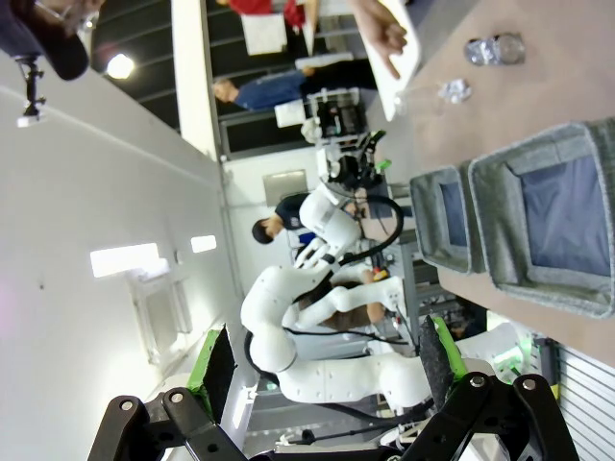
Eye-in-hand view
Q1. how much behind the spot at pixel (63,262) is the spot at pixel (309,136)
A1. 3.38m

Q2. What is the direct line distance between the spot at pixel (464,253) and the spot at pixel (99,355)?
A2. 2.17m

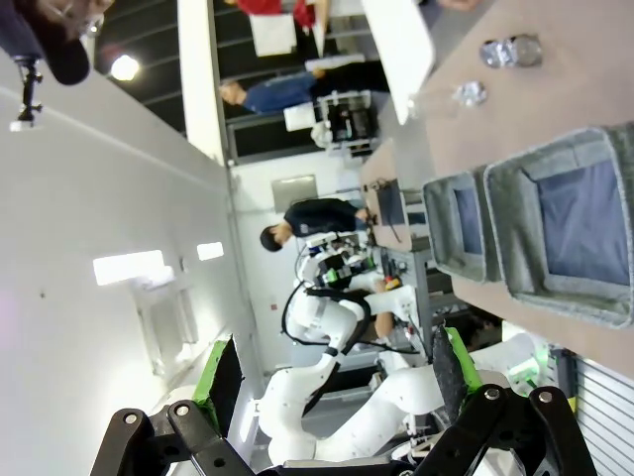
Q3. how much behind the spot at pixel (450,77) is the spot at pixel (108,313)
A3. 1.39m

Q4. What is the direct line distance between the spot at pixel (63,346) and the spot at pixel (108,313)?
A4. 0.54m

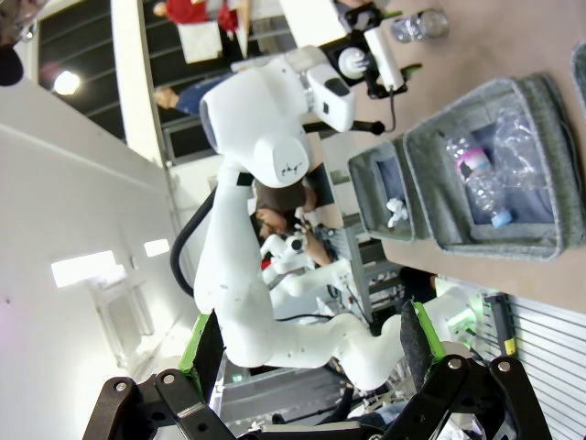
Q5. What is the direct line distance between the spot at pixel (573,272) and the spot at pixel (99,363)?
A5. 2.73m

